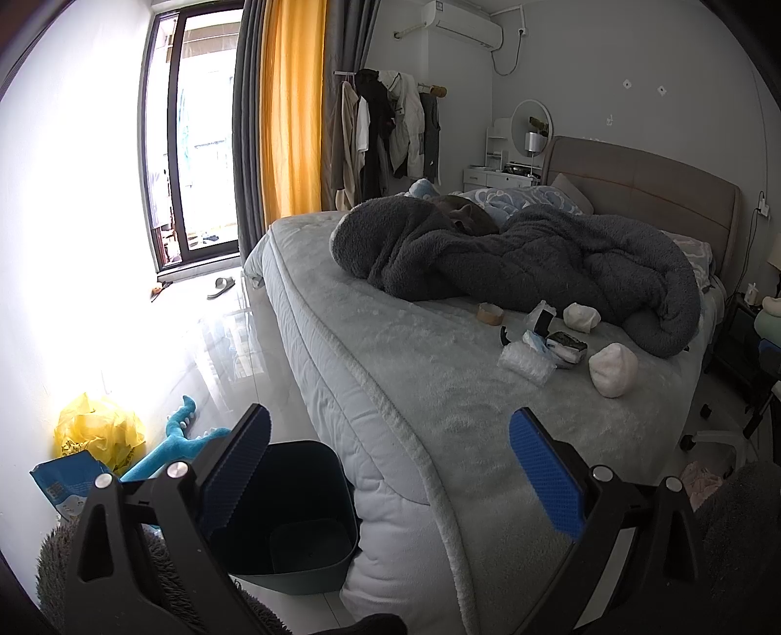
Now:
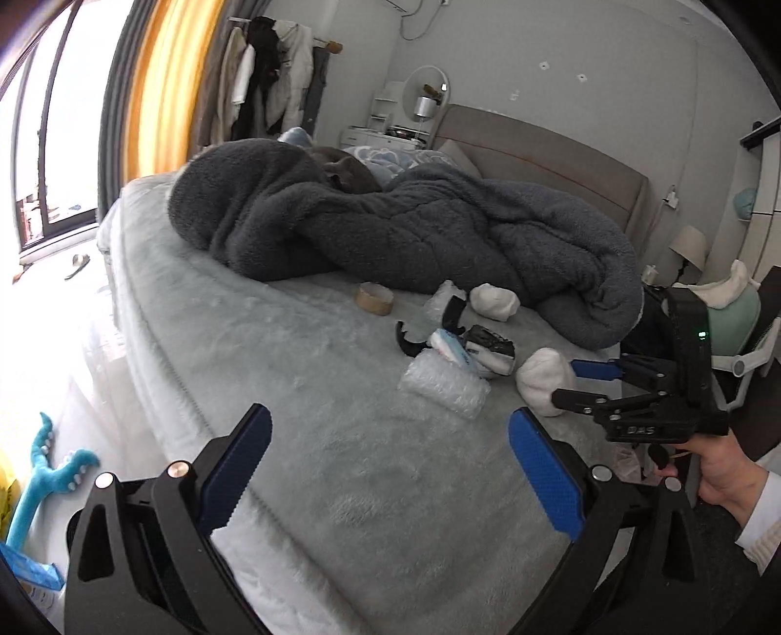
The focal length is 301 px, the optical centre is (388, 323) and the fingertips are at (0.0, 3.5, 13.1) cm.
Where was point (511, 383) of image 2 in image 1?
[581, 372]
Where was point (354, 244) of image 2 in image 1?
[474, 276]
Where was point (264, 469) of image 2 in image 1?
[407, 399]
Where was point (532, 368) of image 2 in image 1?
[598, 359]
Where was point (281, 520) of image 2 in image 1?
[412, 426]
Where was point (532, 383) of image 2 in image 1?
[597, 369]
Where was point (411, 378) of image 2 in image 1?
[504, 358]
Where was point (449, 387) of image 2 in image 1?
[527, 363]
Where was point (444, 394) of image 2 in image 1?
[524, 368]
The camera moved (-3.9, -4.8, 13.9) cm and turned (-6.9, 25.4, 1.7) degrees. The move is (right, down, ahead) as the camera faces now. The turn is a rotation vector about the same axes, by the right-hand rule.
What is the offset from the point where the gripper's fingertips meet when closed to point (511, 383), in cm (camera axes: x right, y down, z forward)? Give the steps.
Same point in image 1: (581, 372)
Lens distortion: too large to triangulate
Depth by eye ≈ 29.2 cm
Right of the camera ≈ 12.9 cm
Down from the camera ≈ 6.2 cm
Offset = (right, down, depth) − fingertips = (12.9, 6.2, 29.2) − (0.0, 3.5, 13.1) = (12.9, 2.7, 16.1) cm
Between the fingers? no
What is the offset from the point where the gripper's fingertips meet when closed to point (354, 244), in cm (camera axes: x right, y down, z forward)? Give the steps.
Same point in image 1: (474, 276)
Lens distortion: too large to triangulate
Depth by eye ≈ 35.9 cm
Right of the camera ≈ -4.2 cm
Down from the camera ≈ -9.7 cm
Offset = (right, down, depth) − fingertips = (-4.2, -9.7, 35.9) − (0.0, 3.5, 13.1) = (-4.2, -13.2, 22.8) cm
Between the fingers? no
